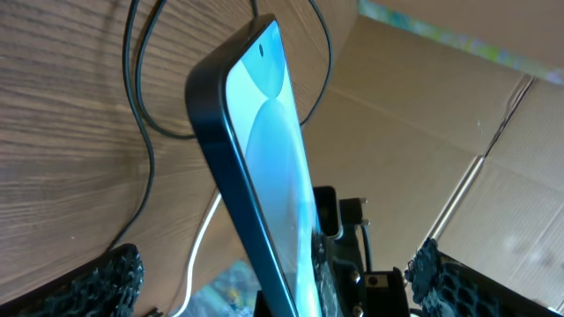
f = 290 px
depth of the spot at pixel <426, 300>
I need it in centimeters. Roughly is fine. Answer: 9cm
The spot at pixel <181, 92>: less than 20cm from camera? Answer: No
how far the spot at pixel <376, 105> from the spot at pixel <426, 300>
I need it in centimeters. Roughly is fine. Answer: 72cm
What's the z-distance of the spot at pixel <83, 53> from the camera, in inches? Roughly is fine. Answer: 8in
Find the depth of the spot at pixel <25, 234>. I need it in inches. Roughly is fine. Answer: 9in
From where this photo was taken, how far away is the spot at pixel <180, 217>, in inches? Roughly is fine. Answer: 17in
